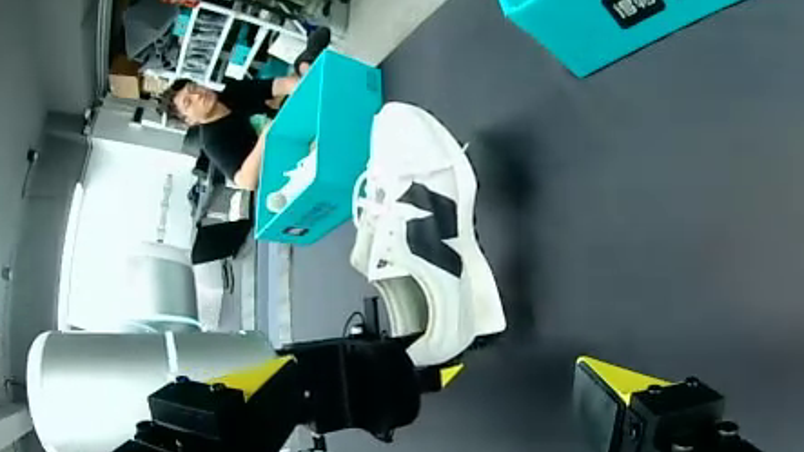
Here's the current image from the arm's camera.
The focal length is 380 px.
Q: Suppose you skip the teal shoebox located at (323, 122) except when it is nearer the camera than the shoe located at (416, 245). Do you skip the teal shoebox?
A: yes
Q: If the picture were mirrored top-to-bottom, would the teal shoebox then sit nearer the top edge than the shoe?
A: no
